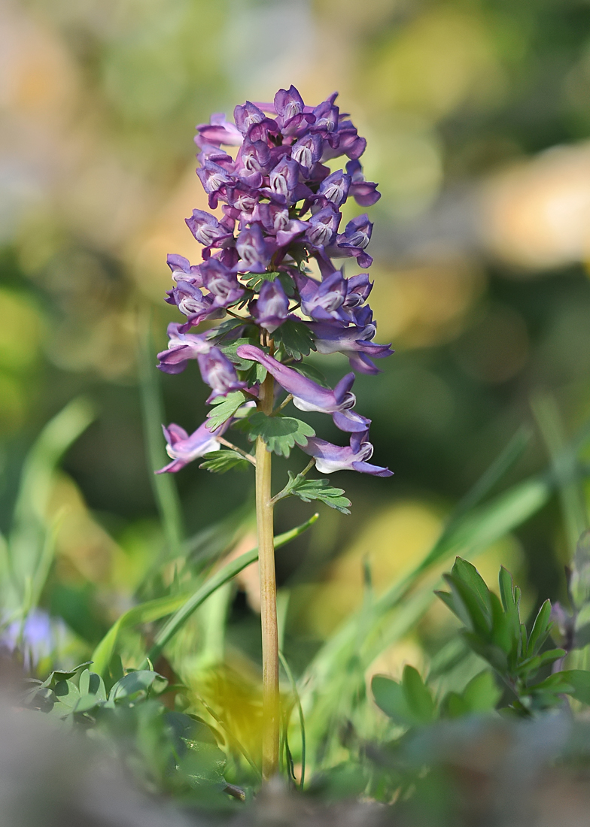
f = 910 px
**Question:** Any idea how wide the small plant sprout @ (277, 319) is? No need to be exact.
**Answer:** about 0.04 m

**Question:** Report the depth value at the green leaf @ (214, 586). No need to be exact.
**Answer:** about 0.18 m

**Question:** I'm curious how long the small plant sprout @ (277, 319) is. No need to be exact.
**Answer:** about 0.13 m

